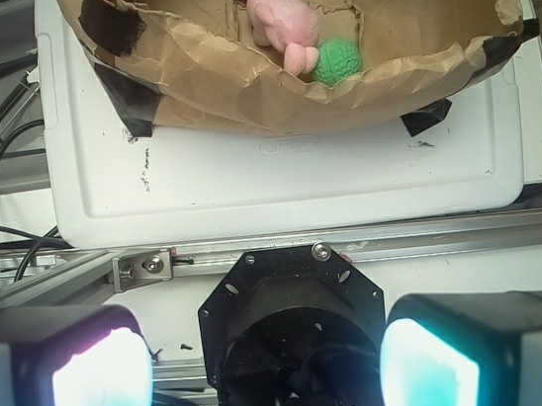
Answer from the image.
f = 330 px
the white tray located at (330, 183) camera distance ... 28.4cm
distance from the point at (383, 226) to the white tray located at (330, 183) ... 6.0cm
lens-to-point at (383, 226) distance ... 28.7cm
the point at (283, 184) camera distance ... 28.3cm
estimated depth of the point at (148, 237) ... 27.8cm
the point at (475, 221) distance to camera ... 28.8cm
